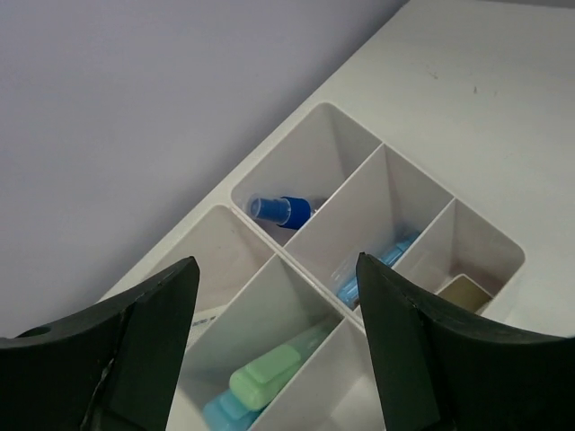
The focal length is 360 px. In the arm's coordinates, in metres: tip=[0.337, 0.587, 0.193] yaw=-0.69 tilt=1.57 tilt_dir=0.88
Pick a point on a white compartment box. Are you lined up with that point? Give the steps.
White compartment box: at (332, 395)
Going straight down, the gripper lands at: (353, 354)
Error right in the picture ≈ -0.020 m
Error up in the picture ≈ -0.022 m
Picture right, in the arm's axes = (cos(yaw), sin(yaw)) = (cos(-0.69), sin(-0.69)) = (0.771, -0.637)
Picture up, in the arm's axes = (-sin(yaw), cos(yaw)) = (0.637, 0.771)
Move = error right × picture right + error up × picture up = -0.020 × (0.771, -0.637) + (-0.022) × (0.637, 0.771) = (-0.029, -0.004) m
Target = tip + move = (0.337, 0.587) + (-0.029, -0.004) = (0.308, 0.583) m
Length of the move = √((-0.029)² + (-0.004)²) = 0.029 m
Lined up (within 0.02 m)? 0.029 ≥ 0.02, so no
